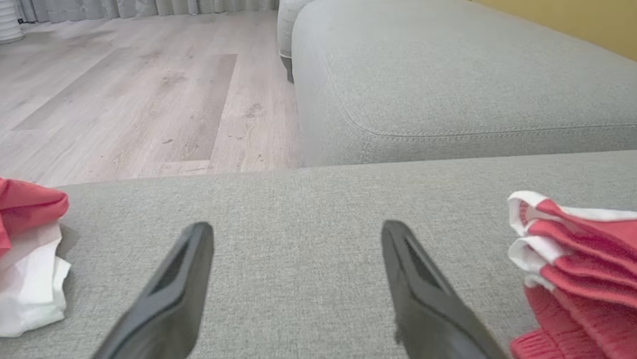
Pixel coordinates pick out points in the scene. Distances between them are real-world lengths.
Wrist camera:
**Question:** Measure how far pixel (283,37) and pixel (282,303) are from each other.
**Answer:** ~1692 millimetres

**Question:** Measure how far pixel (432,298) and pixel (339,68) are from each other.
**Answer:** ~703 millimetres

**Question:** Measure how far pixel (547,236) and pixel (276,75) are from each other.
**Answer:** ~1822 millimetres

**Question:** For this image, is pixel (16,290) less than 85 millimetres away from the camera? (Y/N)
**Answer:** N.

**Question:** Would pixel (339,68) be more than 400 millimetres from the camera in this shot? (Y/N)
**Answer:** Y.

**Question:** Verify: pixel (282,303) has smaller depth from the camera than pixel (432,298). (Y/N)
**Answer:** N.

